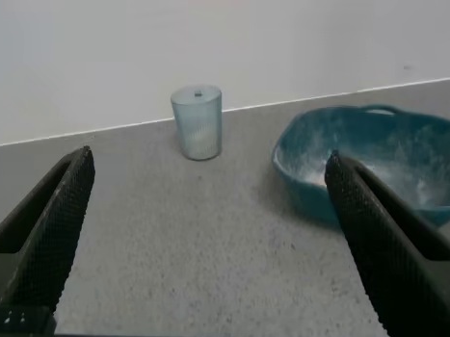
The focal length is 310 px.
The cup less wide than 2 inches?
[A] Yes
[B] No
B
how long the cup is?
[A] 5.3 inches
[B] 48.2 inches
[C] 23.1 inches
[D] 11.0 inches
A
